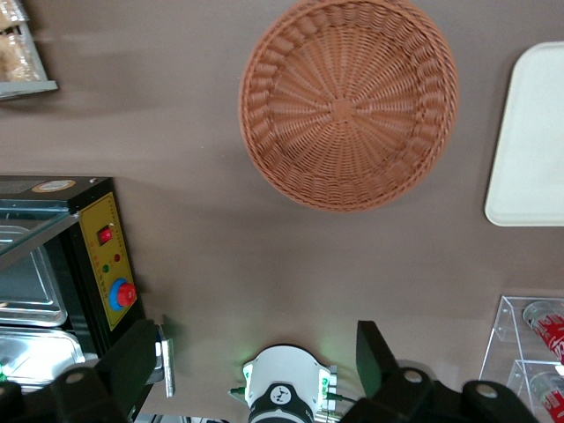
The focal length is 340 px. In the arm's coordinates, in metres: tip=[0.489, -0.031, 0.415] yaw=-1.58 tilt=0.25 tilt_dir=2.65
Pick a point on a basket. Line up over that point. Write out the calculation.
Basket: at (349, 103)
Spot straight below the gripper: (305, 152)
Gap right in the picture ≈ 0.063 m
Gap up in the picture ≈ 0.074 m
Picture right, in the arm's axes = (cos(yaw), sin(yaw)) = (cos(-1.58), sin(-1.58)) = (-0.009, -1.000)
Picture up, in the arm's axes = (-sin(yaw), cos(yaw)) = (1.000, -0.009)
Move = gap right × picture right + gap up × picture up = 0.063 × (-0.009, -1.000) + 0.074 × (1.000, -0.009) = (0.073, -0.064) m
Goal = tip + move = (0.489, -0.031) + (0.073, -0.064) = (0.562, -0.095) m
Distance to move = √(0.073² + (-0.064)²) = 0.097 m
Lined up to begin with (within 0.02 m)? 0.097 ≥ 0.02, so no
